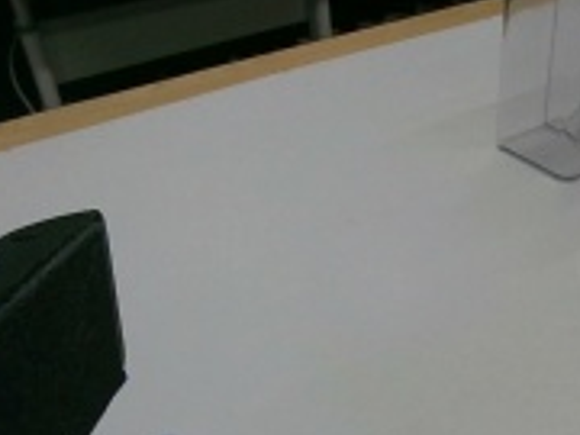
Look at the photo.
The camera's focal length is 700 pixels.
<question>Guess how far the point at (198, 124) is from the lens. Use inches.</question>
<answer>Looks like 19 inches.</answer>
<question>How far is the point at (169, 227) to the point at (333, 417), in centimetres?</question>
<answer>I'd say 17 centimetres.</answer>
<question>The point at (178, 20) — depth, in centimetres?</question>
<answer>Around 193 centimetres.</answer>
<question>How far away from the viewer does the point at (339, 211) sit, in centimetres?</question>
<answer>Approximately 38 centimetres.</answer>
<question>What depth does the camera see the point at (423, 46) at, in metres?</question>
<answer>About 0.59 metres from the camera.</answer>
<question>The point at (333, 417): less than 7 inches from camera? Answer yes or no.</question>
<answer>No.</answer>
